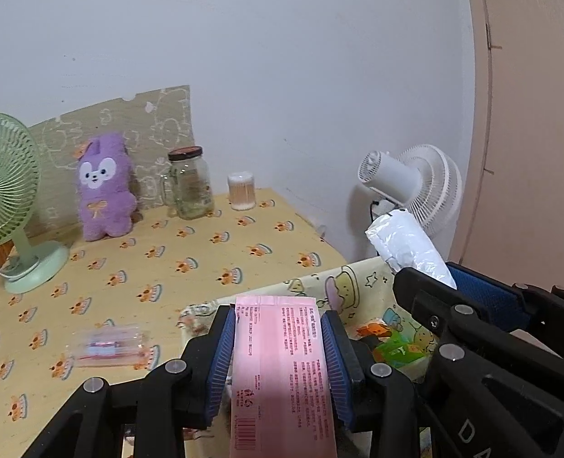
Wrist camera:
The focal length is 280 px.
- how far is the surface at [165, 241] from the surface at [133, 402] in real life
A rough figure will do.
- Around 46 cm
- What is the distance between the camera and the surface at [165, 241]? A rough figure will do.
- Around 49 cm
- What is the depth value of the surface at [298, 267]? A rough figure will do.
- Around 40 cm
